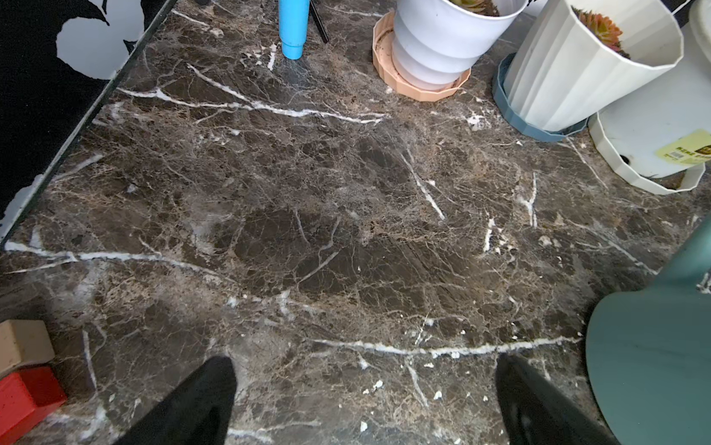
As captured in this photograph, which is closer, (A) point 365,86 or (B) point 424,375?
(B) point 424,375

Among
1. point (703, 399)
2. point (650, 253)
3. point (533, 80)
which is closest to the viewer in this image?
point (703, 399)

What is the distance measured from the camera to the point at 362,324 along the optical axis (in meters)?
0.266

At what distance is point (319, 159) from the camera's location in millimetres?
309

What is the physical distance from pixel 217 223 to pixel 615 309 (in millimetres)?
393

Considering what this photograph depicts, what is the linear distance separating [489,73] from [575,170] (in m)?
0.168

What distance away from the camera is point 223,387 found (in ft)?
0.300

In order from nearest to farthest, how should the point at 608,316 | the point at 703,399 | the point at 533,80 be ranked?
the point at 703,399, the point at 608,316, the point at 533,80

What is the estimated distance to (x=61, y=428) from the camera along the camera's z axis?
0.216m

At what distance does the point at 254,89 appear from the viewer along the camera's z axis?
0.322 metres

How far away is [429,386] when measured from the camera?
25.9cm

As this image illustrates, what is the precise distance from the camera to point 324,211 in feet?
0.961

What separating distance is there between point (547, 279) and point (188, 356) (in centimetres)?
35.1

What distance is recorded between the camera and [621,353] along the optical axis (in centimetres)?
25.8

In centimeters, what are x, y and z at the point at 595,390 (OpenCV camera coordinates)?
(23.1, 15.1, 27.7)

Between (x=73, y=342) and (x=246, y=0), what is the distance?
38.4 centimetres

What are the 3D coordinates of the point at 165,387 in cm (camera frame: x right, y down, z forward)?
(-14.5, 11.7, 23.1)

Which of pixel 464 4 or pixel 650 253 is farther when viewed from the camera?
pixel 650 253

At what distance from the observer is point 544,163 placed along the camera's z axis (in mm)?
357

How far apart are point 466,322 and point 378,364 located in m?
0.094

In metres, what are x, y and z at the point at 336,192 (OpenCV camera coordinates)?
(-0.020, -0.030, 0.301)

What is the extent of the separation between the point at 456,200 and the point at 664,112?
253 mm

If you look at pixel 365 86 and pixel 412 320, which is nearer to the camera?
pixel 412 320
